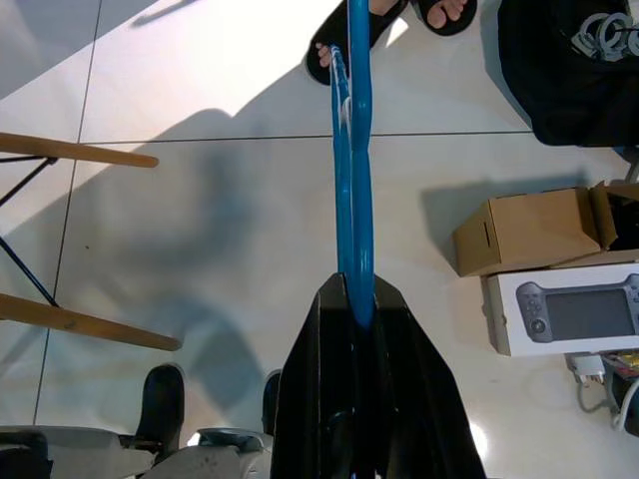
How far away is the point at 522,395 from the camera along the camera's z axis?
0.61m

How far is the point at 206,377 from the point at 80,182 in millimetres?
447

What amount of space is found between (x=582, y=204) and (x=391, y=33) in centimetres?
49.3

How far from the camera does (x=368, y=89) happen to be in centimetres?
7.5

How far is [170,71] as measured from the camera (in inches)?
31.84

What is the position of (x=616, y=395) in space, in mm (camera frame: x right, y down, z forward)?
(434, 244, 593)

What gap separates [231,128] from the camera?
2.511 ft

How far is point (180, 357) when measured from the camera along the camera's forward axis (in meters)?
0.68

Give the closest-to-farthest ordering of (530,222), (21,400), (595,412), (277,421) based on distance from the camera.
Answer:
1. (277,421)
2. (530,222)
3. (595,412)
4. (21,400)

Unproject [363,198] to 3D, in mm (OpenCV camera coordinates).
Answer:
(8, -6, 76)

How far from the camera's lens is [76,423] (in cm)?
67.2

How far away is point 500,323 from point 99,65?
90.2cm

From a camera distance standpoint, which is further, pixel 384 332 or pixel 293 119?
pixel 293 119

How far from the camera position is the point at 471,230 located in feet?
1.88

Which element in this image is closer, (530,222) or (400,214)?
(530,222)

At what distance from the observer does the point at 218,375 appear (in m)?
0.66

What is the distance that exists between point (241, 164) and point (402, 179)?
29.5 centimetres

